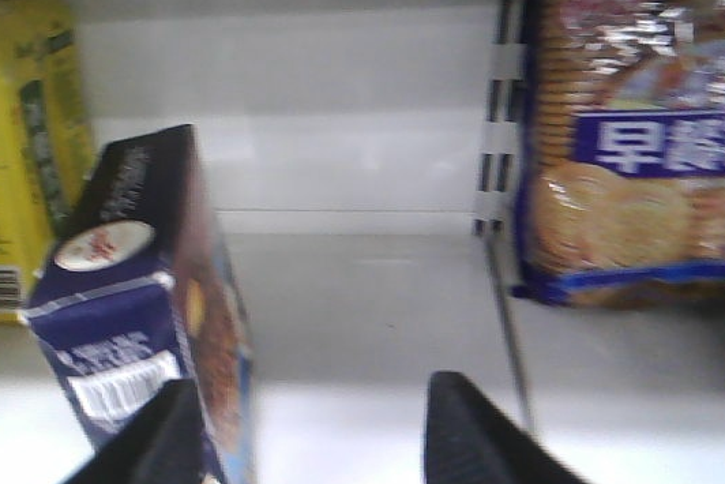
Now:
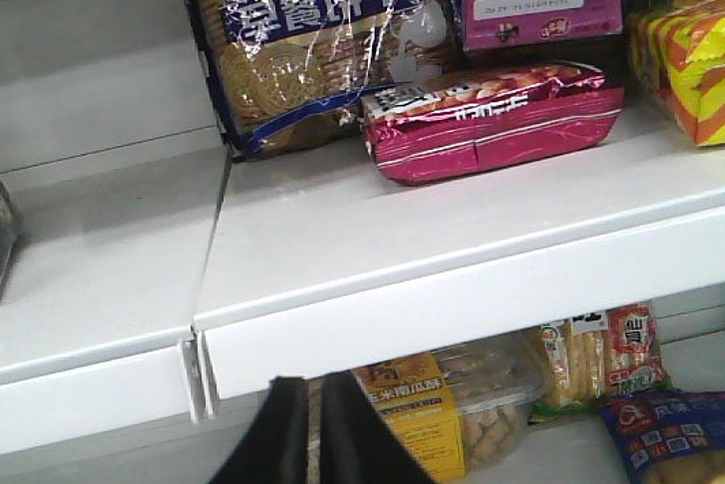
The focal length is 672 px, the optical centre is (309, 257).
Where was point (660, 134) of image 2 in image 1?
out of view
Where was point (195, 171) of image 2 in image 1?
[456, 288]
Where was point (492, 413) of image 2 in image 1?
out of view
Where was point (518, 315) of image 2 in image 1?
out of view
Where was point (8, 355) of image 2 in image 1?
out of view
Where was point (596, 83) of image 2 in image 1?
out of view
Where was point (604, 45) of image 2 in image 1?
out of view
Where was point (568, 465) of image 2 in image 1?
out of view
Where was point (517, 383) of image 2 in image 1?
out of view
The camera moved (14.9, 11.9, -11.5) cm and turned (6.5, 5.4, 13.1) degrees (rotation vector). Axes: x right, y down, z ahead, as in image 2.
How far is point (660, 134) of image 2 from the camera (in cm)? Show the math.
Match in image 1: out of view, so can't triangulate
Estimated depth ~ 34.2 cm
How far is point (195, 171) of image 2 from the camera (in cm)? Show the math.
Match in image 1: (456, 288)
Lens distortion: small
With the camera's turn undone = (456, 288) rotated by (-6.5, -5.4, -13.1) degrees = (404, 336)
Disparity in x = 404 - 195 = 209 px
Pixels from centre = 404 - 309 = 95 px
Depth = (focal length * move right - pixels from centre * move ahead) / disparity = (672 * 14.9 - 95 * (-11.5)) / 209 = (10012.8 - (-1092.5)) / 209 = 11105.3 / 209 = 53.1 cm
